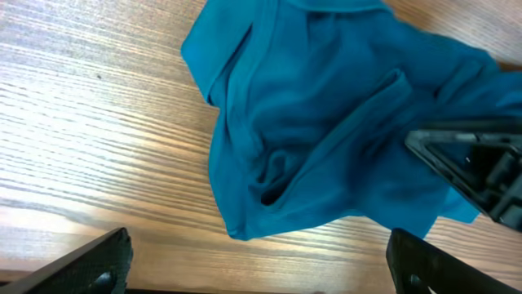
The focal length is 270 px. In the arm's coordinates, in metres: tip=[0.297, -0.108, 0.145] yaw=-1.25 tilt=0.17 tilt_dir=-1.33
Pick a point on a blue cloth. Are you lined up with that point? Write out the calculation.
Blue cloth: at (325, 77)
Going straight down, the gripper lands at: (234, 117)
Gap right in the image ≈ 0.071 m
Gap up in the image ≈ 0.029 m
Image right, in the arm's axes = (cos(yaw), sin(yaw)) = (cos(-1.25), sin(-1.25)) = (0.315, -0.949)
Image up, in the arm's axes = (-sin(yaw), cos(yaw)) = (0.949, 0.315)
Move = gap right × image right + gap up × image up = 0.071 × (0.315, -0.949) + 0.029 × (0.949, 0.315) = (0.050, -0.058) m
New position = tip + move = (0.297, -0.108) + (0.050, -0.058) = (0.347, -0.166) m
Distance to move = √(0.050² + (-0.058)²) = 0.077 m
Lined up (within 0.02 m)? 0.077 ≥ 0.02, so no
